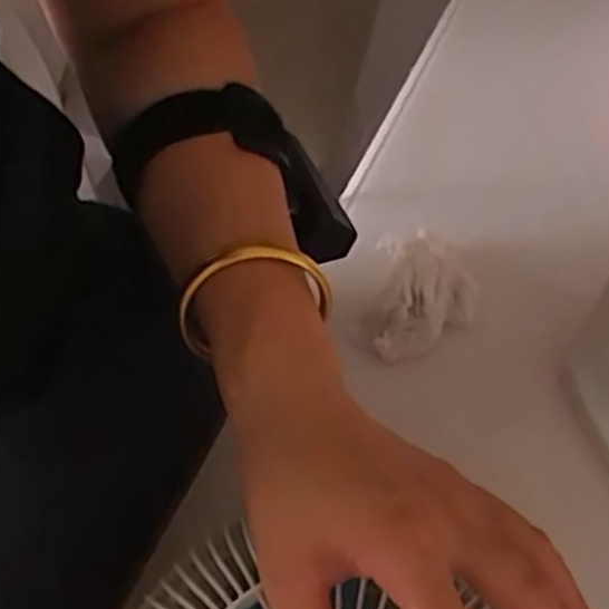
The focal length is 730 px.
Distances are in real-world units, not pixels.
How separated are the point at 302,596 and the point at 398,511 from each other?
0.142 ft

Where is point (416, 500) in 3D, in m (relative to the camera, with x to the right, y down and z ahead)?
(0.039, 0.068, 0.241)

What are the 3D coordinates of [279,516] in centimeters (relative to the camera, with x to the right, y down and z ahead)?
(-0.8, 7.4, 24.9)

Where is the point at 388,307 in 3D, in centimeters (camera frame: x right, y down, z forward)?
(5.4, 0.3, 45.4)

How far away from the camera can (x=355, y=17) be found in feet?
6.618

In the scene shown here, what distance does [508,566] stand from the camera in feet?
0.763

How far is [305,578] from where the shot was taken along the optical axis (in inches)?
9.40

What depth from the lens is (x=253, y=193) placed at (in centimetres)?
32.6

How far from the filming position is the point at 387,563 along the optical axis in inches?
9.10

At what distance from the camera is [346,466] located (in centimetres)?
24.9

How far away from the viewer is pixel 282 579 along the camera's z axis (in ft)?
0.794

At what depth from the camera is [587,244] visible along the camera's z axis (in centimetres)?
61.9

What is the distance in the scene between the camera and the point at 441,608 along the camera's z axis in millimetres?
221
